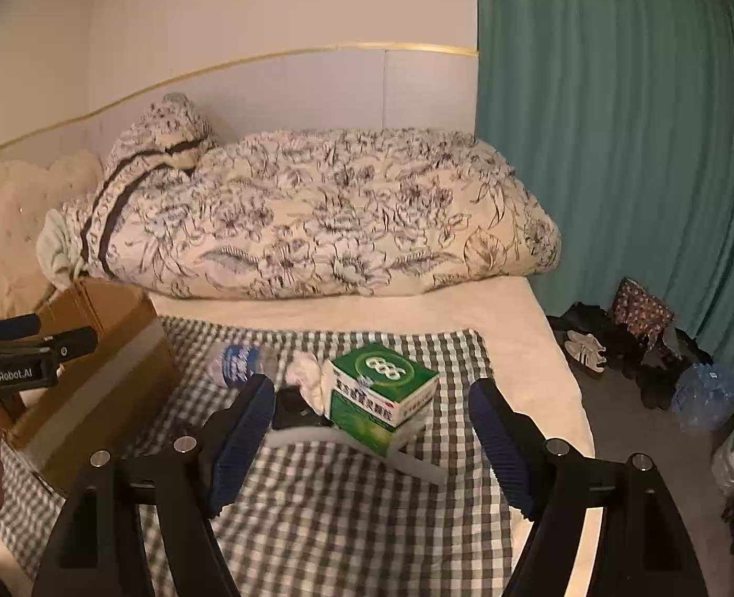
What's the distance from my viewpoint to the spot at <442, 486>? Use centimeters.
28.8cm.
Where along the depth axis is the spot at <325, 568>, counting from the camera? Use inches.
8.5in or so.
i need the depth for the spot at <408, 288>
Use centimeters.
Approximately 58.3cm.
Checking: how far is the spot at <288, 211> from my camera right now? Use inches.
Its depth is about 23.6in.
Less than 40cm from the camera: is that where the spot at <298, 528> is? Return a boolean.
true
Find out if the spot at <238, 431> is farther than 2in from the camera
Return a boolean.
true
